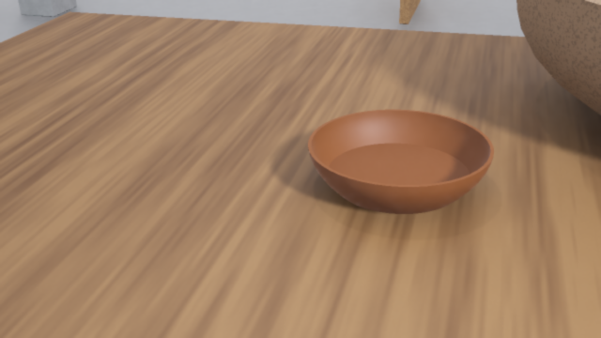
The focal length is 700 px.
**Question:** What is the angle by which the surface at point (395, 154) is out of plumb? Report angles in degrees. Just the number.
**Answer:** 90

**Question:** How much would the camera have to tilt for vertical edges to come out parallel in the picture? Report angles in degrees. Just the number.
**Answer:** 27

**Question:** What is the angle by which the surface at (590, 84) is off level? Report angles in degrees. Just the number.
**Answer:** 59

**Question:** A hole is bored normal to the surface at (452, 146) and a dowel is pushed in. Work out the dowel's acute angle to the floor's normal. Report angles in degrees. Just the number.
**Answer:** 54

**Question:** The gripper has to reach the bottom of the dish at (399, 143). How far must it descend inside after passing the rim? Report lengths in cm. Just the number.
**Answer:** 1.4

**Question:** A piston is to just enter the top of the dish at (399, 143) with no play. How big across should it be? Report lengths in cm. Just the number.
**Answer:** 7.7

